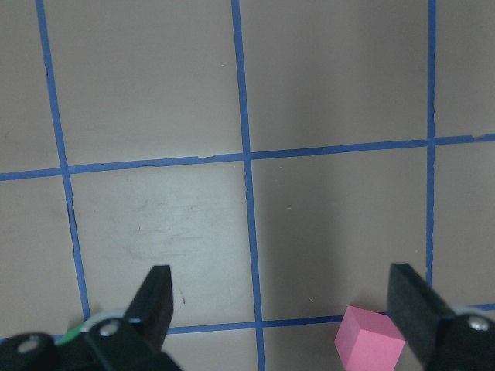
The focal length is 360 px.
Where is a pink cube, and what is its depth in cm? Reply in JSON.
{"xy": [370, 343], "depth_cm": 44.6}
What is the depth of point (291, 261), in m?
0.494
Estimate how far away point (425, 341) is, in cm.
11.3
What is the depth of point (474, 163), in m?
0.473
